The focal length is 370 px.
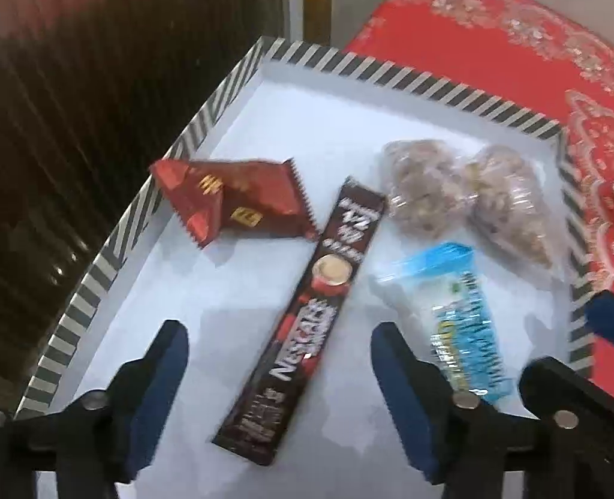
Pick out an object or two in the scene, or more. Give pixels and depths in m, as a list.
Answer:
- Nescafe coffee stick (304, 330): 0.155 m
- blue wrapped snack (460, 318): 0.143 m
- dark red snack packet (232, 204): 0.156 m

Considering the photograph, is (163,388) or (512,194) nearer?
(163,388)

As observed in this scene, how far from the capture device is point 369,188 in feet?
0.676

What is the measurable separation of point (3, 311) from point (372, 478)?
1.166ft

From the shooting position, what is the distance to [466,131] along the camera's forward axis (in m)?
0.227

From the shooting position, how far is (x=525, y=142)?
21.6 centimetres

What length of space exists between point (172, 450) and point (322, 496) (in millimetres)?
66

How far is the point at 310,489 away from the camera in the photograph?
13.0cm

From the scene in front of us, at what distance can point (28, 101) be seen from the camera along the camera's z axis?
225 millimetres

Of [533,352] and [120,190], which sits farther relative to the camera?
[120,190]

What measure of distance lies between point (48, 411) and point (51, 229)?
0.255 metres

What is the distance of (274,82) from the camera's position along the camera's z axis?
0.809ft

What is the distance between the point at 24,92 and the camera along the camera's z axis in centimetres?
21.7

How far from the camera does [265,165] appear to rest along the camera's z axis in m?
0.176

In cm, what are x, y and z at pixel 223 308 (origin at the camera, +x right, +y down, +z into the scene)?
(-3.9, 2.8, 16.8)

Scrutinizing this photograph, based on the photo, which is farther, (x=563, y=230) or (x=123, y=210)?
(x=123, y=210)

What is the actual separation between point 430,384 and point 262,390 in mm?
79

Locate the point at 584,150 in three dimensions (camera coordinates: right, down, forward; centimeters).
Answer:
(24.4, -8.1, 24.5)
